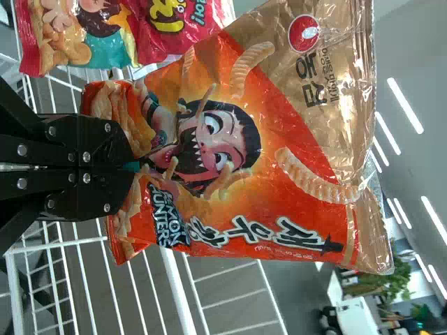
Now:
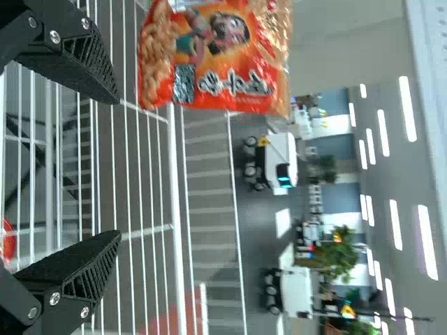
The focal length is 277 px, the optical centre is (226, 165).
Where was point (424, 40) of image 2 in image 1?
out of view
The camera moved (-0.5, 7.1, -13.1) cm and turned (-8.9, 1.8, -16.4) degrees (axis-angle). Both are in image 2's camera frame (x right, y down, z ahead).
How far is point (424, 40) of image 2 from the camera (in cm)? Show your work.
Same point in image 1: out of view, so can't triangulate
Depth ~ 32.9 cm
